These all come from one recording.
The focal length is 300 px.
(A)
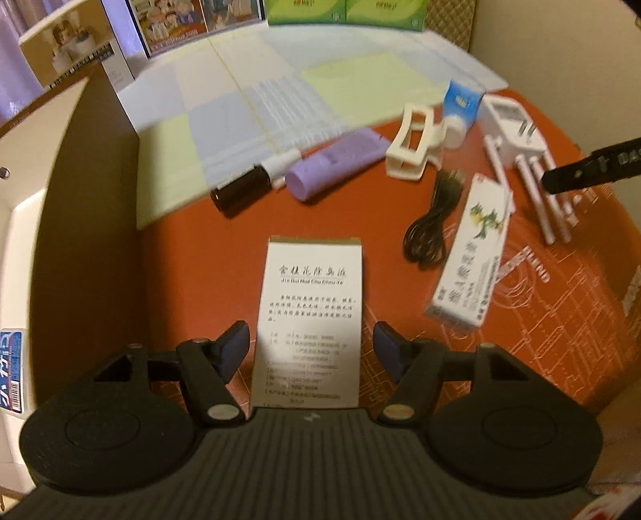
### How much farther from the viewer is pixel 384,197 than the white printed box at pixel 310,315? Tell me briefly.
Around 9.5 centimeters, I think.

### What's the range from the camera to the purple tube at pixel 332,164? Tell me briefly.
About 23.0 centimeters from the camera.

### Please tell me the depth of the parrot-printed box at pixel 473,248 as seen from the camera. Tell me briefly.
The depth is 18.8 centimeters.

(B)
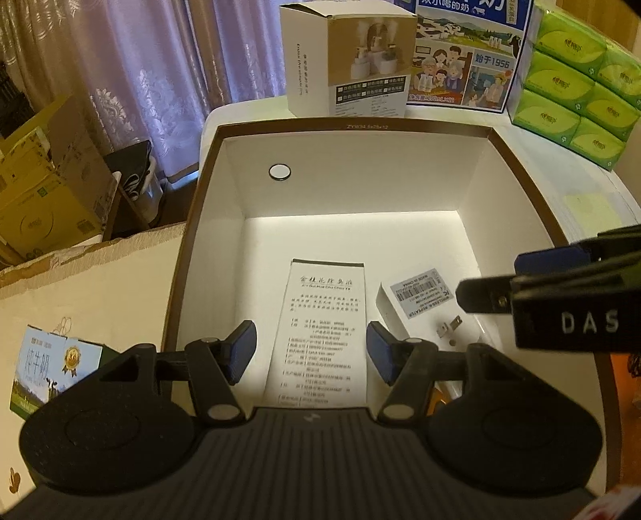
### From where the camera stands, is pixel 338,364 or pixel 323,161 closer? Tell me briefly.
Pixel 338,364 sits closer.

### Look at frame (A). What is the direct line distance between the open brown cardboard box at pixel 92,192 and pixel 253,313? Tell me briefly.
About 14.7 centimeters apart.

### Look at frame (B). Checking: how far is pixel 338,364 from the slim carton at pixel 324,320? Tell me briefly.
My estimate is 3.5 centimeters.

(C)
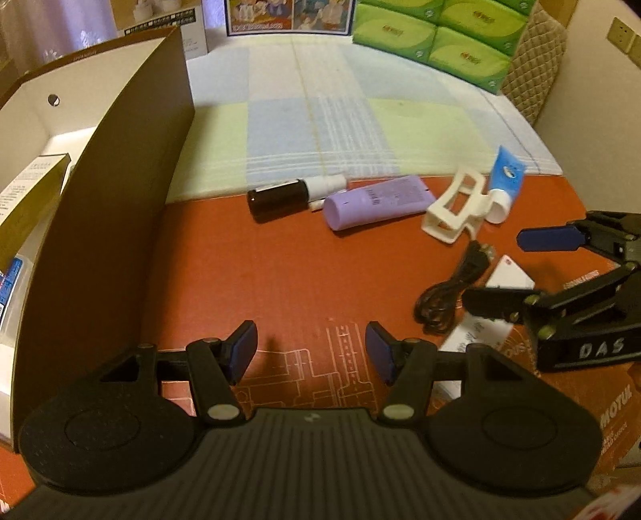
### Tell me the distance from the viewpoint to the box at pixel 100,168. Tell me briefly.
About 13.4 centimeters from the camera.

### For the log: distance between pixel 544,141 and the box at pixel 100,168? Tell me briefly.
That's roughly 109.2 centimeters.

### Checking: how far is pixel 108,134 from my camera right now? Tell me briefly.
It's 13.6 centimeters away.

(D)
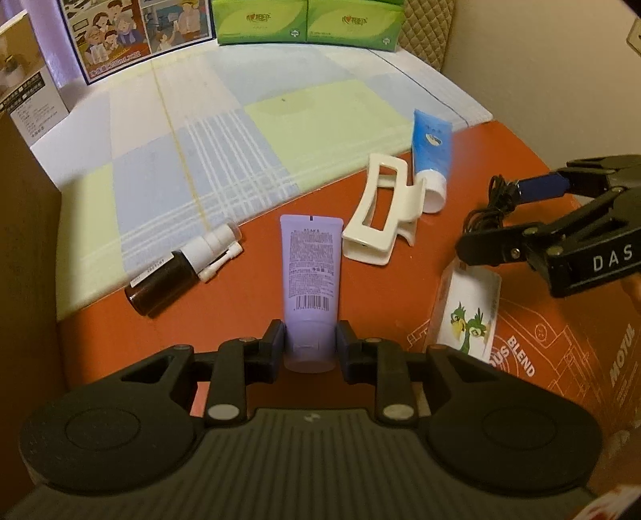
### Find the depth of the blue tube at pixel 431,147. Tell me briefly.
25.1 centimeters, roughly.

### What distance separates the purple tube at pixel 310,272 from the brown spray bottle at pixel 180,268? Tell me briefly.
Roughly 8.5 centimeters in a straight line.

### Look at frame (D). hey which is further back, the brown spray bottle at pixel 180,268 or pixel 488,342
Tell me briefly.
The brown spray bottle at pixel 180,268 is the more distant one.

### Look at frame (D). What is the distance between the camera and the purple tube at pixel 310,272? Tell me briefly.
Somewhere near 16.6 centimeters.

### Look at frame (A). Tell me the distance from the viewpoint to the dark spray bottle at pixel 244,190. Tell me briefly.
Close to 23.3 centimeters.

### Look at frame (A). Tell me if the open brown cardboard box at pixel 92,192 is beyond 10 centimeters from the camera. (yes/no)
yes

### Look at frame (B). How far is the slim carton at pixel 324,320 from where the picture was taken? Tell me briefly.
It's roughly 19.8 centimeters from the lens.

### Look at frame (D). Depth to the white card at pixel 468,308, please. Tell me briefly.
About 16.4 centimeters from the camera.

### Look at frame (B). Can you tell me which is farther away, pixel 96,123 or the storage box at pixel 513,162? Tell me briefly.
Looks like pixel 96,123.

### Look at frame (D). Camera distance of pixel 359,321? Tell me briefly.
18.6 centimeters or so.

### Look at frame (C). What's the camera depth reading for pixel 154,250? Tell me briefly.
The camera is 22.5 centimeters from pixel 154,250.

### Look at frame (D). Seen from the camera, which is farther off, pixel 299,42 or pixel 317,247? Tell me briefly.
It would be pixel 299,42.

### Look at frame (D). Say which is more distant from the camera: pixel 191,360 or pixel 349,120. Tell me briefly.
pixel 349,120

